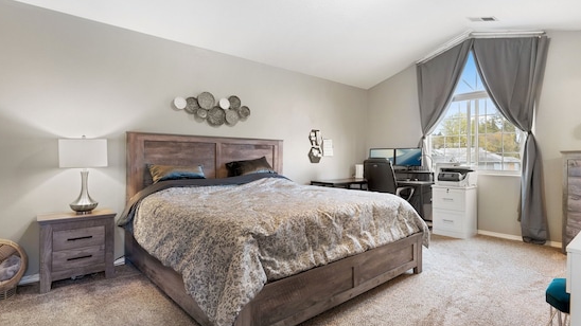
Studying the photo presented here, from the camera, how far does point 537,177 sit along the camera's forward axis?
3.77 meters

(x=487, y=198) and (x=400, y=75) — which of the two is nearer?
(x=487, y=198)

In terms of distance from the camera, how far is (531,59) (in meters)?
3.79

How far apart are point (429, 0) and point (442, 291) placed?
2.92 meters

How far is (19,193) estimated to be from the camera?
290cm

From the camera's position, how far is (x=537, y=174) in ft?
12.4

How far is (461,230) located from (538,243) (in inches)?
34.2

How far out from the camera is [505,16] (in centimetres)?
347

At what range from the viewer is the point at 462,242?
3907 millimetres

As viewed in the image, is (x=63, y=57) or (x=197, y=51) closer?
(x=63, y=57)

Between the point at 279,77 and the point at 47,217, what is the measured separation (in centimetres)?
315

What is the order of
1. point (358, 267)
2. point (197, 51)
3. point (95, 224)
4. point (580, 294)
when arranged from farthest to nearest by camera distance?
point (197, 51) → point (95, 224) → point (358, 267) → point (580, 294)

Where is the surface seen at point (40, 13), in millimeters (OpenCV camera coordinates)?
(-2221, -1343, 2928)

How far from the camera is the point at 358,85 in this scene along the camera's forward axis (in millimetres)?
5642

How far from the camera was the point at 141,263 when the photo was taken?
9.72ft

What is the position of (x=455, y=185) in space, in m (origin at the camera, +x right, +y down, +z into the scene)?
(2.24, 0.31, 4.16)

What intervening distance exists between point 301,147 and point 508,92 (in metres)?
2.94

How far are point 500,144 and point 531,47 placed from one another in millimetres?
1297

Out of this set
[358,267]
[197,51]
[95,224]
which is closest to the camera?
[358,267]

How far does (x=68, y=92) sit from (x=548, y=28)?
533cm

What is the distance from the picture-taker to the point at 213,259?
1776 millimetres

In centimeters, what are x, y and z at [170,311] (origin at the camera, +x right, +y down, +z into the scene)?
(-83, 103, 227)

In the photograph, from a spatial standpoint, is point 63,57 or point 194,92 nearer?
point 63,57
